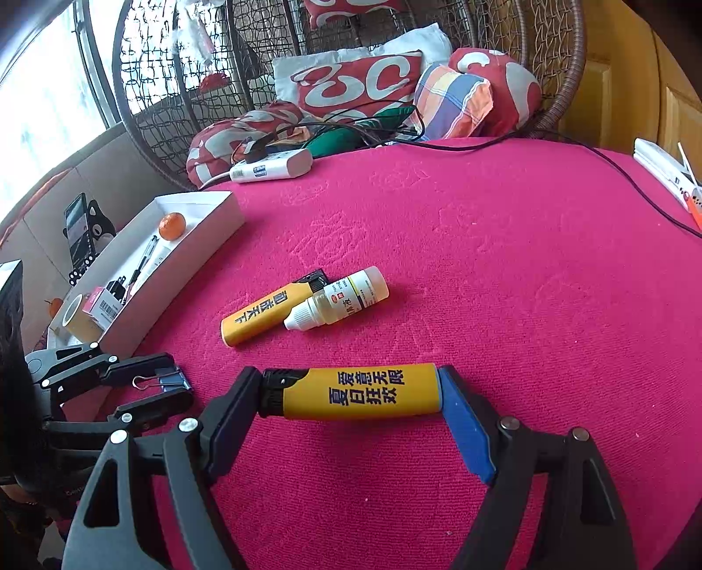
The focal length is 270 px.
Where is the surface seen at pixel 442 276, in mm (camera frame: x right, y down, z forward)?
(59, -13, 162)

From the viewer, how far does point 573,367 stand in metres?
0.099

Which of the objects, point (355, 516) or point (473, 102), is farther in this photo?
point (473, 102)

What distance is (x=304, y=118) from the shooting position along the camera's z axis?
598mm

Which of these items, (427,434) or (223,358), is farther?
(223,358)

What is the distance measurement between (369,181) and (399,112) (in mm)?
392

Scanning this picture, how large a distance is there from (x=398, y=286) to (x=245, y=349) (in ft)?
0.347

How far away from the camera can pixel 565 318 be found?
0.383ft

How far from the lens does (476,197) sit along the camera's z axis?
0.207 metres

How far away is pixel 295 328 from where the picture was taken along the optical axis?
15.3 centimetres

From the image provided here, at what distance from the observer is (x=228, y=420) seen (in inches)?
3.09

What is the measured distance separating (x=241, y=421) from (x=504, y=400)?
0.114 m

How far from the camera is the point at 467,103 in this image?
10.57 inches

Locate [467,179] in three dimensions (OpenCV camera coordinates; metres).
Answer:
(0.118, -0.116, 0.230)

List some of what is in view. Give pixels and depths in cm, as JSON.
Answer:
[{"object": "power strip", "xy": [272, 167], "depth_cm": 32.0}, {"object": "yellow lighter", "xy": [358, 391], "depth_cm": 10.8}]

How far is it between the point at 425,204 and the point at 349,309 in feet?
0.420

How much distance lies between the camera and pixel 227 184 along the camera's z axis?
397mm

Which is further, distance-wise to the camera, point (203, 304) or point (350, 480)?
point (203, 304)
